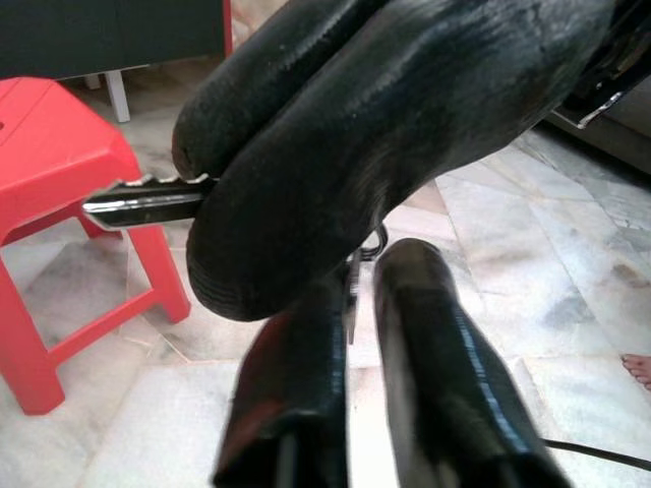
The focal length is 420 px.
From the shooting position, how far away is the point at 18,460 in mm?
663

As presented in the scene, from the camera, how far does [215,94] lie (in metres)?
0.06

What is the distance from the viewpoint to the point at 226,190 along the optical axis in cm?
6.0

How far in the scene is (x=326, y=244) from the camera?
61mm

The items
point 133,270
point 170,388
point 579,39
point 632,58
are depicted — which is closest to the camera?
point 579,39

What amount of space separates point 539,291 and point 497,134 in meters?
1.18

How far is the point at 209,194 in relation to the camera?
6.3cm

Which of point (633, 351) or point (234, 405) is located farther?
point (633, 351)

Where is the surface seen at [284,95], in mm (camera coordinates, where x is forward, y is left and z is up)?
(61, 6, 22)

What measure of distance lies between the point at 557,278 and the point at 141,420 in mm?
1083

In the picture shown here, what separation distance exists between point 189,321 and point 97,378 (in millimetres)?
196

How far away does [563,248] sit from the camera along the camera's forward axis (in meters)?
1.24

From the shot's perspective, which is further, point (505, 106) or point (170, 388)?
point (170, 388)

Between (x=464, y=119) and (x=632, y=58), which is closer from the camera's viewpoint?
(x=464, y=119)

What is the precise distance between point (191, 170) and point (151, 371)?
0.83m

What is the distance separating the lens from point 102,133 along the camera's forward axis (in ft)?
1.88

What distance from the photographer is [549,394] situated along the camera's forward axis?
0.89 m

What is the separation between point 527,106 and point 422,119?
0.71 inches

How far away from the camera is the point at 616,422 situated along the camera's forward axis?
87.0 cm

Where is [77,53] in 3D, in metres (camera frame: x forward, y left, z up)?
(0.973, 0.593, 0.451)

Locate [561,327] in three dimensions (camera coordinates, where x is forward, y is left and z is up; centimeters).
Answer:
(102.5, -58.4, -21.1)

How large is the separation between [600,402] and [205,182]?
1.09 meters

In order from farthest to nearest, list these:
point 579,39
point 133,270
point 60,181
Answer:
point 133,270 > point 60,181 > point 579,39
